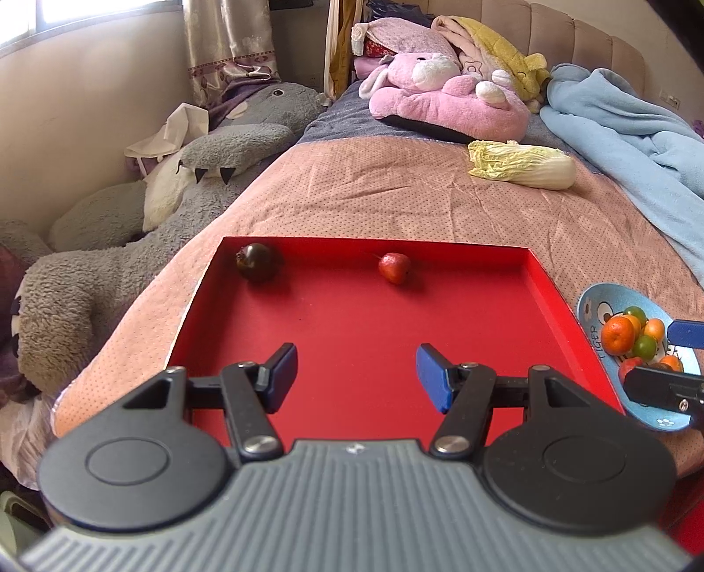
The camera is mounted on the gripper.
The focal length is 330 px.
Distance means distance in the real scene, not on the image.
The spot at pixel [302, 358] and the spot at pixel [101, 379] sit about 7.4 inches from each other.
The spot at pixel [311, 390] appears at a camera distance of 9.0 inches.
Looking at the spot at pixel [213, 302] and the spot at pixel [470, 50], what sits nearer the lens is the spot at pixel [213, 302].
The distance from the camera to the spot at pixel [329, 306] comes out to 11.5 inches.
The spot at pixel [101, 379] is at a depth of 8.3 inches.
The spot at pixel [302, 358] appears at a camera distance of 9.8 inches.
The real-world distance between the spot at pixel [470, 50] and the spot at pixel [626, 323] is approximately 49.5 inches.
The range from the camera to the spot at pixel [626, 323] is 9.6 inches.
